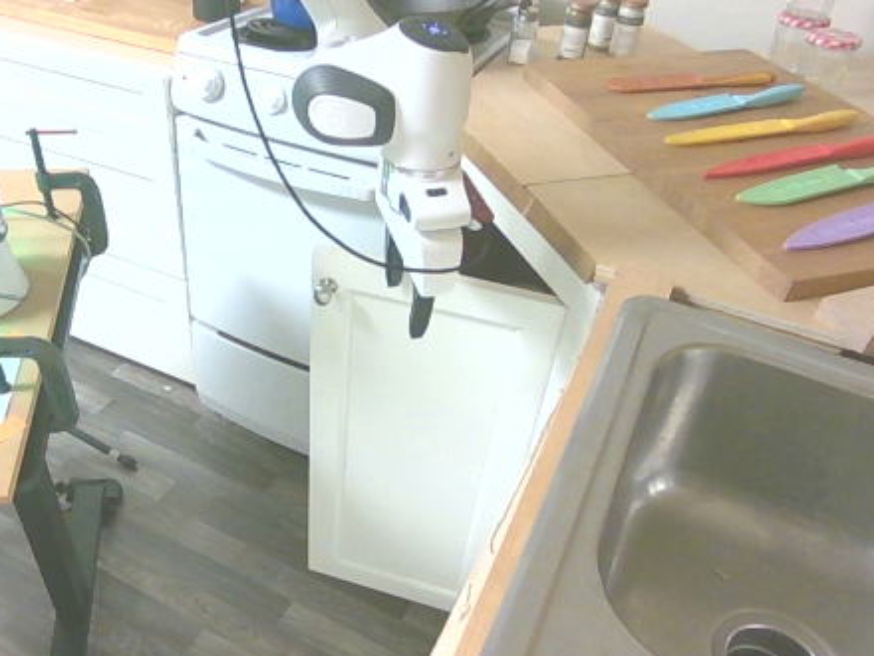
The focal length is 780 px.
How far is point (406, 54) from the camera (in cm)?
73.4
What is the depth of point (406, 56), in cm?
73.5
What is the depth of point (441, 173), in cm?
80.4
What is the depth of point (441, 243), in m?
0.800
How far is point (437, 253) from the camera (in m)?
0.802
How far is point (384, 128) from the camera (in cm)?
76.7
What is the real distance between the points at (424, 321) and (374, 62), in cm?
31.0
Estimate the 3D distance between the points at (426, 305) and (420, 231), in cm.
12.6
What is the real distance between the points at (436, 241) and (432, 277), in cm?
4.0
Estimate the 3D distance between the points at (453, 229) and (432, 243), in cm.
2.8
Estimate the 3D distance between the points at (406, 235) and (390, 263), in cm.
11.1
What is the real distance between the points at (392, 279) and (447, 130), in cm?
26.0
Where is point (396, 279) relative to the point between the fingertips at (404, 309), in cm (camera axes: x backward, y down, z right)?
-2.0, -3.8, -0.8
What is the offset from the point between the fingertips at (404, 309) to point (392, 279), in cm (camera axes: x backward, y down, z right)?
-1.8, -3.8, -1.4
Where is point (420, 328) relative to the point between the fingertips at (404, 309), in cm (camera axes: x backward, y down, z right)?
3.9, 2.4, 1.6
